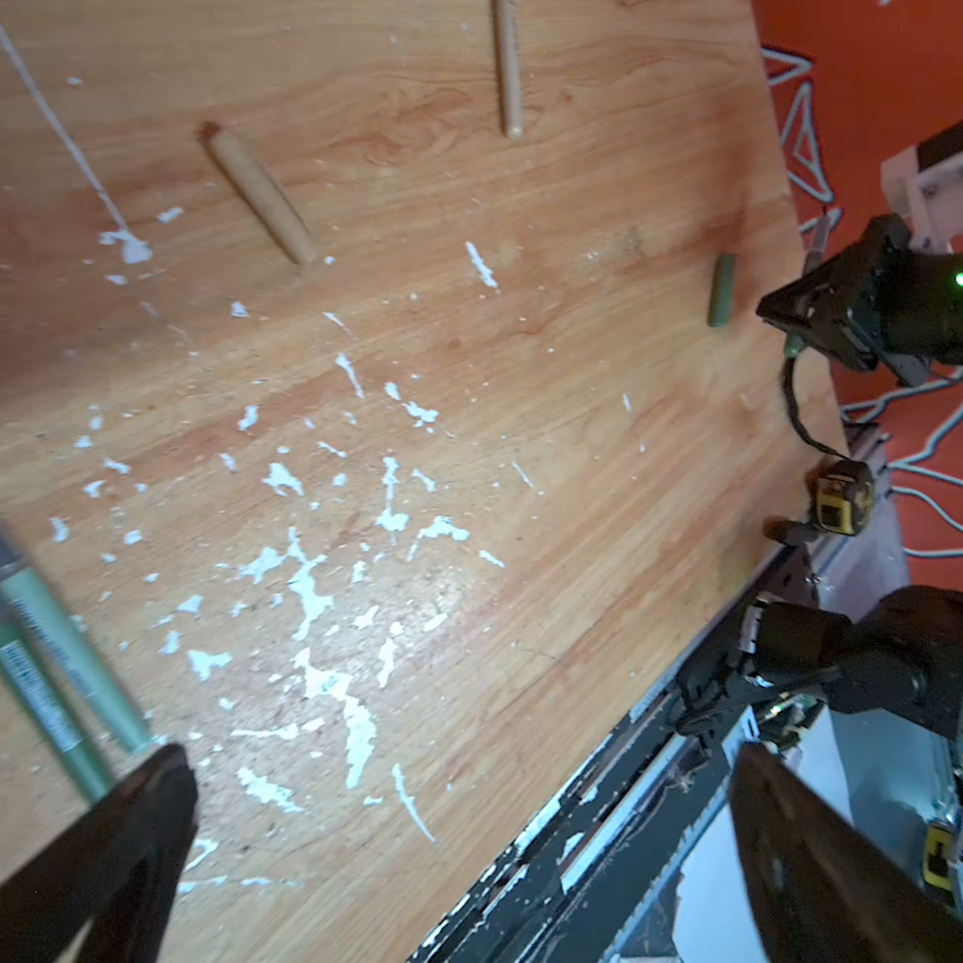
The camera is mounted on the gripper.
Figure out whether the tan pen near column 510, row 42 lies left or right of the hand. Reply in plain English.
The side of the gripper that the tan pen near column 510, row 42 is on is the right.

The tan pen near column 510, row 42 — depth? Reply in plain English.
The tan pen near column 510, row 42 lies at roughly 12.5 inches from the camera.

